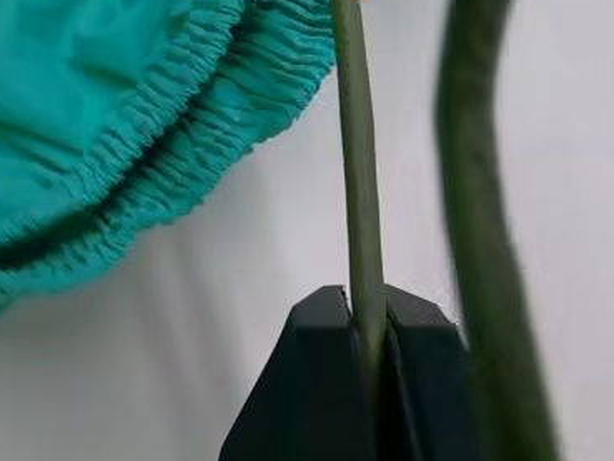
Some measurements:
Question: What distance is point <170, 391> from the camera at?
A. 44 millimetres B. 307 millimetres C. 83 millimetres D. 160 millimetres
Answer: D.

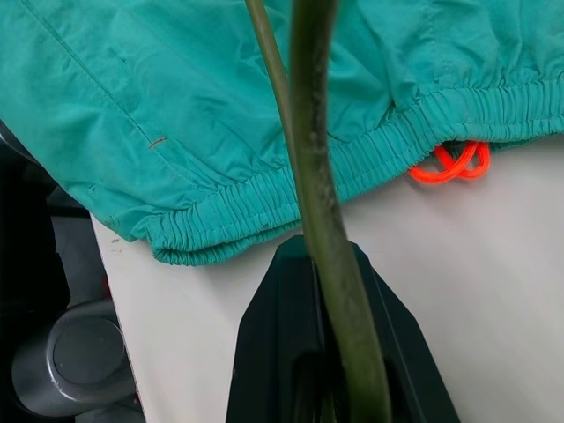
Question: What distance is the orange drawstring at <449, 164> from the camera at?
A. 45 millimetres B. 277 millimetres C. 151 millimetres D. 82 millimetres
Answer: C.

